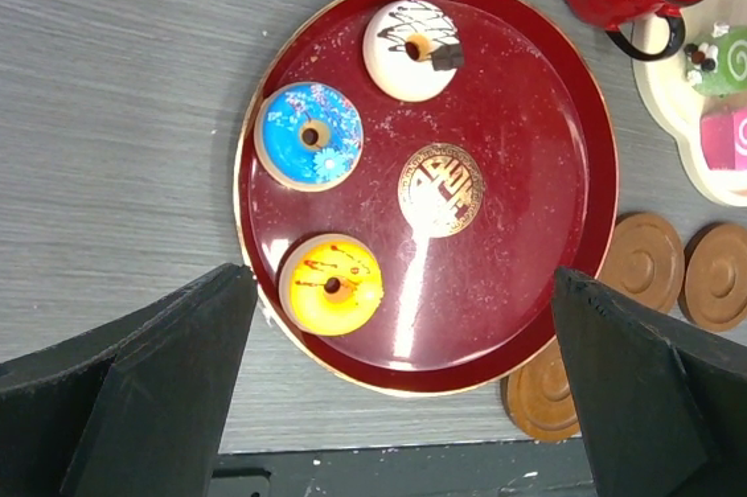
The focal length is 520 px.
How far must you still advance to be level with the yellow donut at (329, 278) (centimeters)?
10.3 centimeters.

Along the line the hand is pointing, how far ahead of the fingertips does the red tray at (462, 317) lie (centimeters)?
11.8 centimeters.

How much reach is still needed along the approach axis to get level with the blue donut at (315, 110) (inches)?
6.8 inches.

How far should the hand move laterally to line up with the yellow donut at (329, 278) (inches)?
Left by 1.9 inches.

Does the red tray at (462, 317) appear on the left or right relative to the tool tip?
Right.

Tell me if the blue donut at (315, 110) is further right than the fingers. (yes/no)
No.

